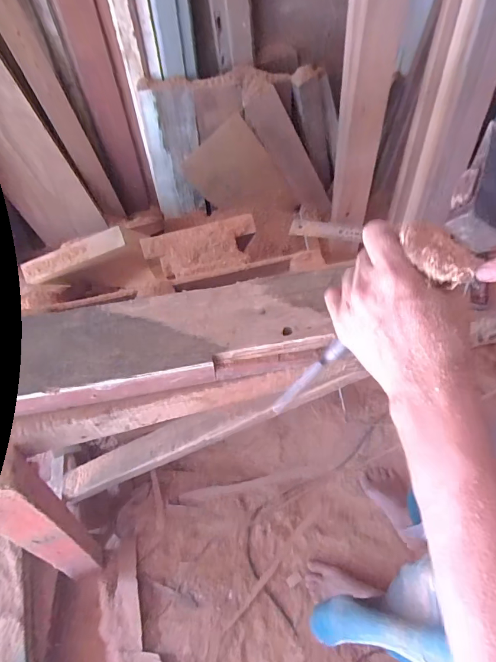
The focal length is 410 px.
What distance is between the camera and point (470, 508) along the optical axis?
23.8 centimetres

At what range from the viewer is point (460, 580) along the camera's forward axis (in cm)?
23.1

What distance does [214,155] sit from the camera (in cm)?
133.7

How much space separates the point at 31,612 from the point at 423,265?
3.562ft

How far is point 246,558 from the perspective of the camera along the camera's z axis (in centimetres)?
104.8

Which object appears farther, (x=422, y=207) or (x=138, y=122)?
(x=422, y=207)

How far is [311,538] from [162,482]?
42.8 cm

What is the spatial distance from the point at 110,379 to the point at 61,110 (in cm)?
95.7

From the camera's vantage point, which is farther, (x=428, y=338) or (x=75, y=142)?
(x=75, y=142)

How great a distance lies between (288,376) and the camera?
1.717 ft

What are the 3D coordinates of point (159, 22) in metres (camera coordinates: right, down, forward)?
(-0.226, -0.786, 1.033)

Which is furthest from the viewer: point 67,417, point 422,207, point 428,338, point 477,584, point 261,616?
point 422,207

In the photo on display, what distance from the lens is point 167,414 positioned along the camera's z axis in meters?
0.52

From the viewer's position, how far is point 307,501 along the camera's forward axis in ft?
3.71

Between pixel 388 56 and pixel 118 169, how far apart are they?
34.83 inches

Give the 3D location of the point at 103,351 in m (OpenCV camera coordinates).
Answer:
(-0.162, 0.023, 0.456)

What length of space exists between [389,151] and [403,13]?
0.39m

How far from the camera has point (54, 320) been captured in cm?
47.5

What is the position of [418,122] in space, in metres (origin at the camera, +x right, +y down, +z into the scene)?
(0.564, -0.689, 1.340)

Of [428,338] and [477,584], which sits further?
[428,338]

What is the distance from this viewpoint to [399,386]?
0.29m

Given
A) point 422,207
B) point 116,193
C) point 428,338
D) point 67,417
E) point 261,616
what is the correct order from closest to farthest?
point 428,338
point 67,417
point 261,616
point 116,193
point 422,207

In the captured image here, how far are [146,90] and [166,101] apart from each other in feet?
0.21
